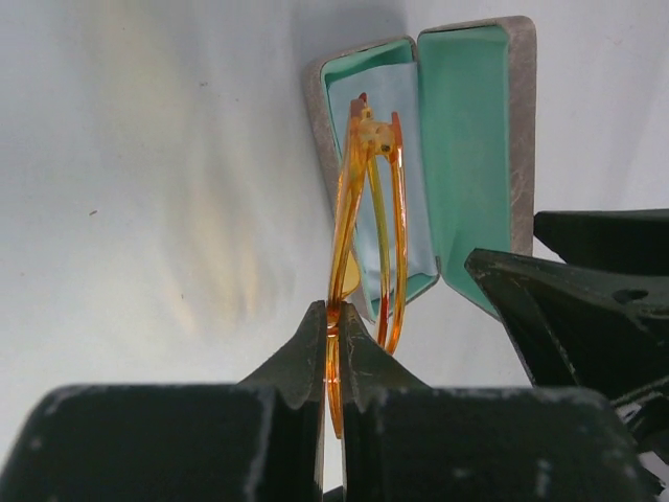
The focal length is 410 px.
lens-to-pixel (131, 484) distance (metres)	0.030
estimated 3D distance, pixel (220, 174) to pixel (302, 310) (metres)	0.095
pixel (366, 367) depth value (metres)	0.086
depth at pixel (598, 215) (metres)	0.186
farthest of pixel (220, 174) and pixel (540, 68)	pixel (540, 68)
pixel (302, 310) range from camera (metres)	0.245
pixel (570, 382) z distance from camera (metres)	0.158
